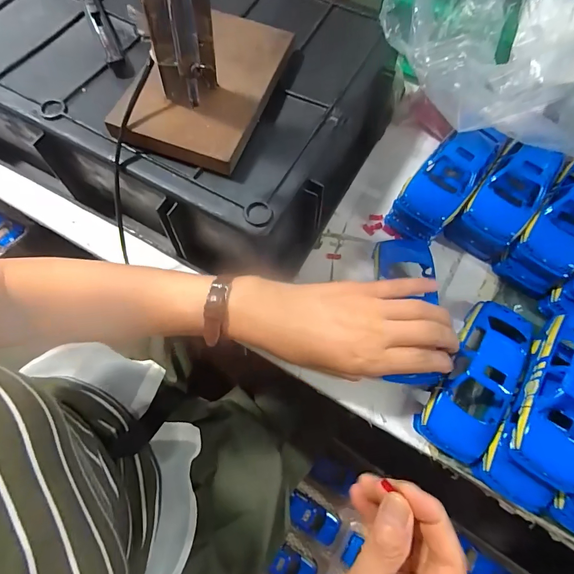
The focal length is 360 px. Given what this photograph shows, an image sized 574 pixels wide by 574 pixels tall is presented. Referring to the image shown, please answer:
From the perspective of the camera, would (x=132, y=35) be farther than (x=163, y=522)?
No

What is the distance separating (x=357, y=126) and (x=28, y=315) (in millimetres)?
335

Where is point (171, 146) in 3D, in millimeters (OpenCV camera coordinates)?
(-86, -105, 265)

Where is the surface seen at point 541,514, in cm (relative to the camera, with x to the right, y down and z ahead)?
(19.5, 17.4, 27.8)

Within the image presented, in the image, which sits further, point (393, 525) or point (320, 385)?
point (320, 385)

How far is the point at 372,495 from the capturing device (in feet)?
0.70

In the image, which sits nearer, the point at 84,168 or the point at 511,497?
the point at 511,497

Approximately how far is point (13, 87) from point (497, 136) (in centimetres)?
42.6

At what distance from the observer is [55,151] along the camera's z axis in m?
0.30

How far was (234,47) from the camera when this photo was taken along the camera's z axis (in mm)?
309

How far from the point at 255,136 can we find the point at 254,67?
0.199 ft

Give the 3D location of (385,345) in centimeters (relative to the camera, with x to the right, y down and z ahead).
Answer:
(6.8, 4.0, 24.9)

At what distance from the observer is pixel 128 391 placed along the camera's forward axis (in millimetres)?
423

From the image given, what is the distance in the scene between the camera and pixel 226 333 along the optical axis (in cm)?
25.6

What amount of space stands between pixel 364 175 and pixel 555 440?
0.928 feet

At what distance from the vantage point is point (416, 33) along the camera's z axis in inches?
11.01

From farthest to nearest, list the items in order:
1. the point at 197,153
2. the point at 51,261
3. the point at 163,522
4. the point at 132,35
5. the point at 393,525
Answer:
the point at 163,522 > the point at 132,35 > the point at 51,261 > the point at 197,153 > the point at 393,525

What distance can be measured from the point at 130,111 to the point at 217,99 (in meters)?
0.07

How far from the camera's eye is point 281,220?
1.061ft

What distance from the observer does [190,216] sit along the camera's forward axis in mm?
321

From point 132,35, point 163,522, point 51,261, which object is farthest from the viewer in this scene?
point 163,522

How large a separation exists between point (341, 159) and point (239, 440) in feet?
1.22

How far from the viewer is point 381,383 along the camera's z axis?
1.005 feet
